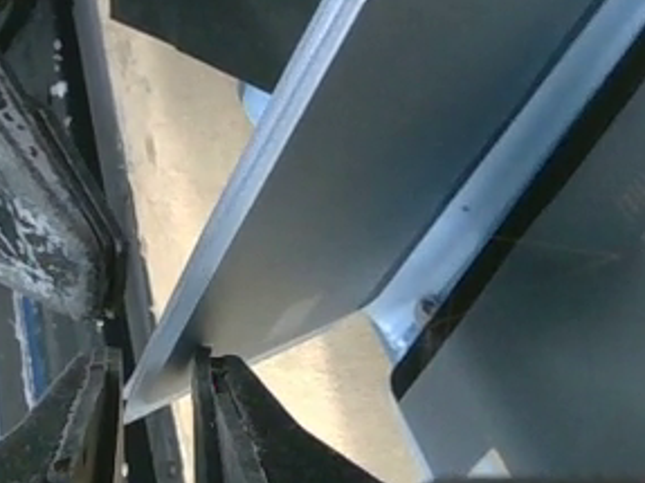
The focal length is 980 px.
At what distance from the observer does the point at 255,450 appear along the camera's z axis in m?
0.095

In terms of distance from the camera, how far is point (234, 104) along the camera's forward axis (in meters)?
0.246

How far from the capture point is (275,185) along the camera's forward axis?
0.123 metres

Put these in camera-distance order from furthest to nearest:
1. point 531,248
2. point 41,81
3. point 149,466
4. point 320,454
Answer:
point 41,81 > point 149,466 > point 531,248 > point 320,454

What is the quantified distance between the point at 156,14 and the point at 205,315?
8.7 cm

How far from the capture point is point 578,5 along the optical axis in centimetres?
13.5

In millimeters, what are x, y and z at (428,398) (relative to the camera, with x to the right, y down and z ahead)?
(18, 28, 185)

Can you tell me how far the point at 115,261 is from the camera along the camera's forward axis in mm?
126

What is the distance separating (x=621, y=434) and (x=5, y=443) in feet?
0.303

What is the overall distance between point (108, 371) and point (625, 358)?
7.5 centimetres

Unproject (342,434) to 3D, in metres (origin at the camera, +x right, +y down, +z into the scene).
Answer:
(0.003, 0.041, 0.217)

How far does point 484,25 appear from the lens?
0.124m

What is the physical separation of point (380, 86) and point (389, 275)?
69mm

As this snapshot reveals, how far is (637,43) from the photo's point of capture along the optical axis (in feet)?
0.467

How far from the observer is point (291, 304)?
0.159 m

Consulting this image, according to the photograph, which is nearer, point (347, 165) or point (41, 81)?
point (347, 165)

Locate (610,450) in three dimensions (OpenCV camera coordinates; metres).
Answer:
(0.041, 0.030, 0.153)

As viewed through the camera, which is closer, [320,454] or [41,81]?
[320,454]

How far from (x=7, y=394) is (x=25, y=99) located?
287 millimetres

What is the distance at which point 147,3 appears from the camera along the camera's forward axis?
0.663ft

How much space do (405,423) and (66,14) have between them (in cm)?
21.8

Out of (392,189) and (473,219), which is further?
(473,219)

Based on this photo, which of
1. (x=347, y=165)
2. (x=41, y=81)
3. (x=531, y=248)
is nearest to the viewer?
(x=347, y=165)
